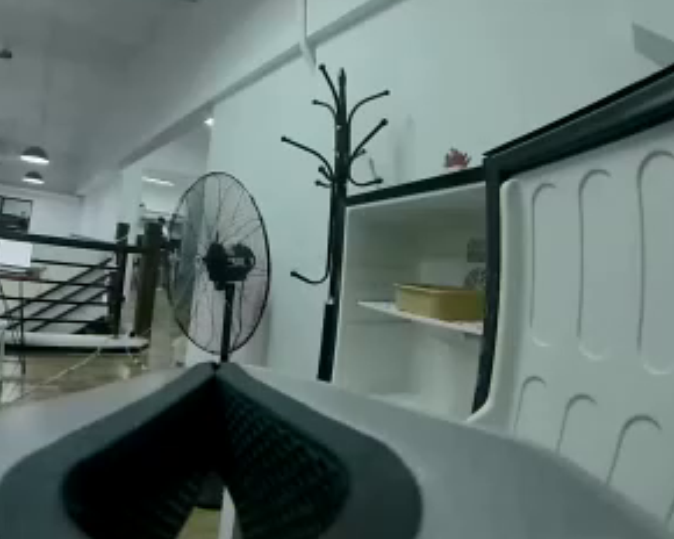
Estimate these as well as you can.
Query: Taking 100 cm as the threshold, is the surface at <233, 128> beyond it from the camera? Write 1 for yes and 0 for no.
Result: 1
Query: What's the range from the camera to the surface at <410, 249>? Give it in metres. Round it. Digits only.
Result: 0.83
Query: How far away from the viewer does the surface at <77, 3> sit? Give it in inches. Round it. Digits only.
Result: 79
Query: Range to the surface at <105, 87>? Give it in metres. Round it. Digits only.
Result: 3.32
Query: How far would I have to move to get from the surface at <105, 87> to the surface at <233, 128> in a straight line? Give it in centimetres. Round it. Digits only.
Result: 293
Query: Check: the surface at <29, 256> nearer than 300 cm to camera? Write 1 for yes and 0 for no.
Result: 1
